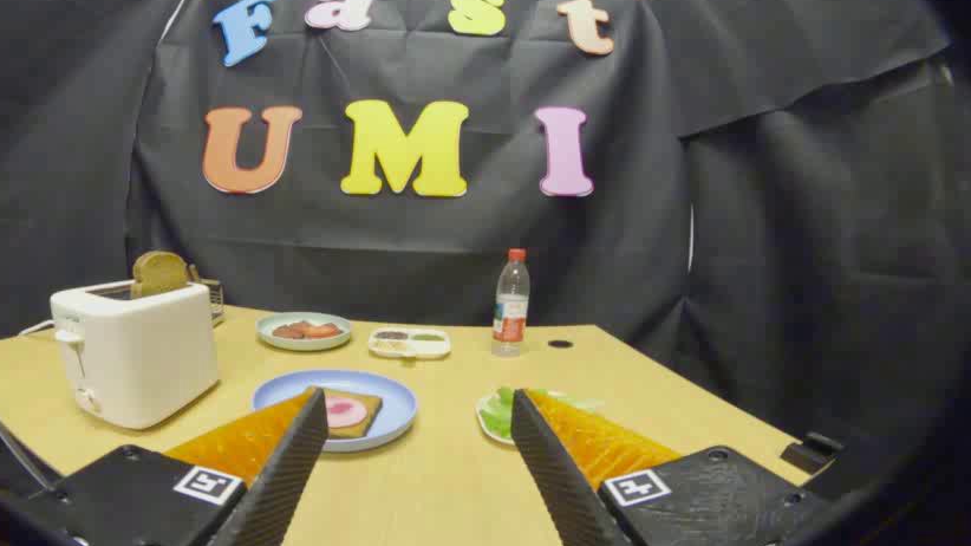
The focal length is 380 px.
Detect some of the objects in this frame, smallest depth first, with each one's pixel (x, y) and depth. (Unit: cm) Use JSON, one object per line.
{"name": "bread slice", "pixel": [155, 272], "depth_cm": 34.8}
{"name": "pink ham slice", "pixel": [341, 411], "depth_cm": 37.7}
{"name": "blue plate", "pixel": [398, 410], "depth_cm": 41.8}
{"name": "plastic bottle", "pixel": [513, 285], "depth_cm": 69.1}
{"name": "orange foam letter", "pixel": [221, 170], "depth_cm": 102.1}
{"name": "yellow foam letter", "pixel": [432, 144], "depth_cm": 107.9}

